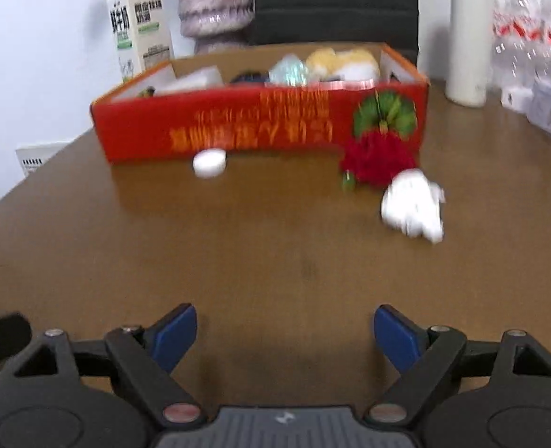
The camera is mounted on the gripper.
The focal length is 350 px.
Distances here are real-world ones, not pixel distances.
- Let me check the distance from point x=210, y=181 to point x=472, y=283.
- Approximately 21.6 cm.
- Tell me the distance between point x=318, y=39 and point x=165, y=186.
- Approximately 34.6 cm.
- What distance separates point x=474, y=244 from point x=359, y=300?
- Approximately 9.3 cm.
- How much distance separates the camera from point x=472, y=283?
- Approximately 17.7 cm.
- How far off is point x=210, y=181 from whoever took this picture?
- Approximately 29.3 cm.
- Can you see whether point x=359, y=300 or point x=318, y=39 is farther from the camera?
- Point x=318, y=39.
